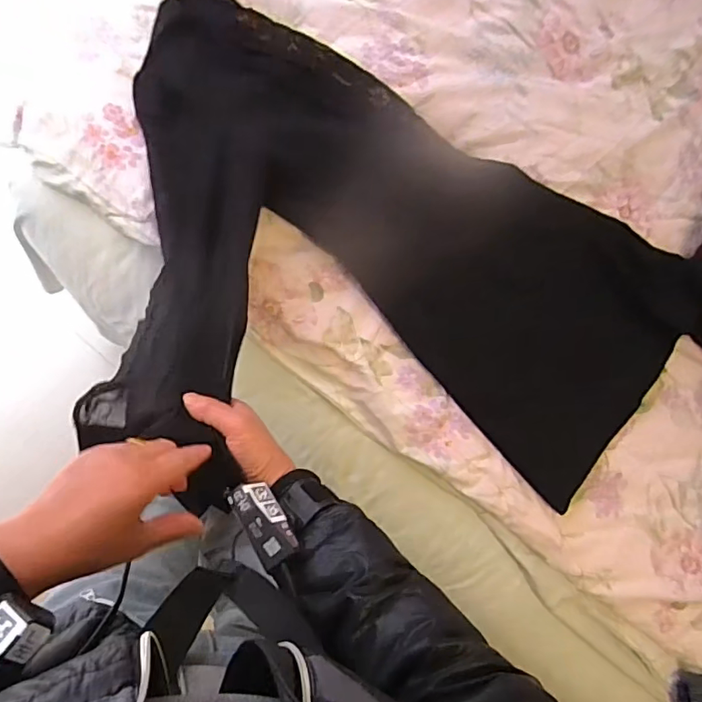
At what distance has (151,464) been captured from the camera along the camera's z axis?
360 millimetres

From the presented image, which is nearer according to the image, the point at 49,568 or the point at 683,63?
the point at 49,568

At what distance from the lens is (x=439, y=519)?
740 mm

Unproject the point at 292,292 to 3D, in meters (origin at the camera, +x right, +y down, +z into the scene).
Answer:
(-0.078, -0.072, 0.706)

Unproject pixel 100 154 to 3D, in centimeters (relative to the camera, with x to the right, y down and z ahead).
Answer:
(-30.3, -23.2, 66.0)

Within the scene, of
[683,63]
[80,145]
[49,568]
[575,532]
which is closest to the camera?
[49,568]

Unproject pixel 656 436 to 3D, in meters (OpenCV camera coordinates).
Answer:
(0.443, 0.130, 0.792)

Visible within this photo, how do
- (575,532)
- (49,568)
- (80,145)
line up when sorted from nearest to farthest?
(49,568) → (80,145) → (575,532)

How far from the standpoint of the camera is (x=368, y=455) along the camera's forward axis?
721 mm

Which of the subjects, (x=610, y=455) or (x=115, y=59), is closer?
(x=115, y=59)

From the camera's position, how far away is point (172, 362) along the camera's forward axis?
496mm

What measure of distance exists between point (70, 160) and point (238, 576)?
0.54 meters

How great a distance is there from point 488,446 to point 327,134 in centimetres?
46.8

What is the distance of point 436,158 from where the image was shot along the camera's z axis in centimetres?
75.0

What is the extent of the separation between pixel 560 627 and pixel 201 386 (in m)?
0.64

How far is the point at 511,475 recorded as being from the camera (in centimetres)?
71.8

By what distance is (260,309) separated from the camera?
705mm

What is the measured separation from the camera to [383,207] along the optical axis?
78.3 centimetres

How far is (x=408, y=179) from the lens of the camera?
0.76m

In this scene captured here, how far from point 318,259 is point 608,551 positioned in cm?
58.0

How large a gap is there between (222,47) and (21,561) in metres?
0.65

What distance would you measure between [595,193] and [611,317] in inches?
6.82

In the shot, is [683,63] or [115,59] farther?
[683,63]
